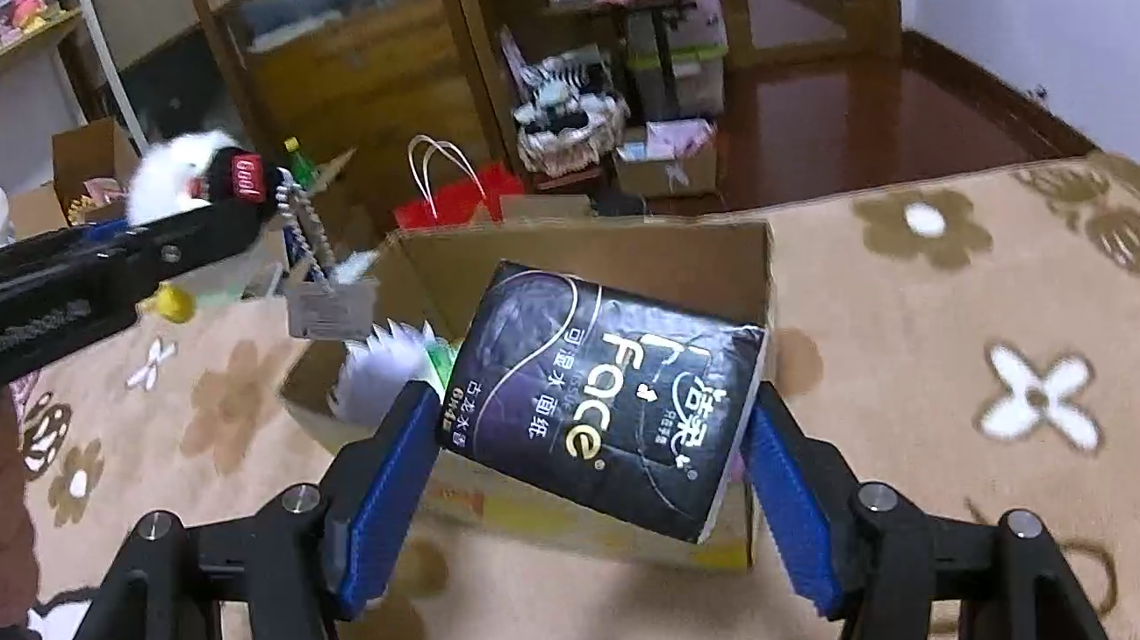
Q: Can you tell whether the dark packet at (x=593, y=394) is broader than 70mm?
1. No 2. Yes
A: 1. No
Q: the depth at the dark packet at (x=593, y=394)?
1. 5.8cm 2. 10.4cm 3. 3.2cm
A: 2. 10.4cm
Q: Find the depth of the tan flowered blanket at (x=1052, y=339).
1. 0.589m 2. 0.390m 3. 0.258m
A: 3. 0.258m
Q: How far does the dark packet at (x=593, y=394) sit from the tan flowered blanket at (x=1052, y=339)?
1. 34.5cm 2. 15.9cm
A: 1. 34.5cm
